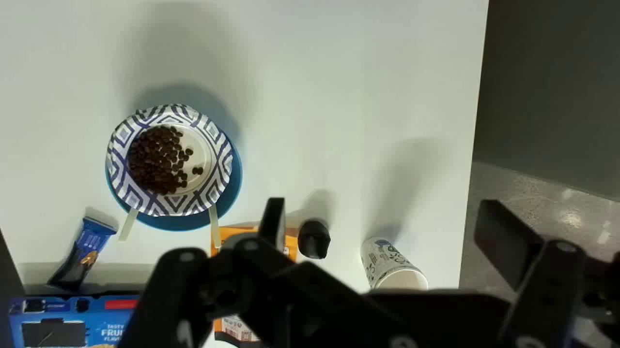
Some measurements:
Relative to the camera, is the point at (170, 278) farther off than the cup near (390, 263)? True or false? Answer: False
Relative to the camera, is the point at (282, 255) farther off than the point at (168, 322)? True or false? Answer: True
Give me the range from the camera to the point at (139, 282). Tell me briefly. Answer: It's roughly 60 cm from the lens.
Say the depth of the point at (389, 43). Tell me briefly. Answer: Its depth is about 53 cm.
From this vantage point, how far off is the point at (63, 285)? Tell me briefly. Answer: Roughly 57 cm from the viewpoint.
How far does the camera sit from the point at (296, 143)? Tell me briefly. Answer: I'd estimate 56 cm.
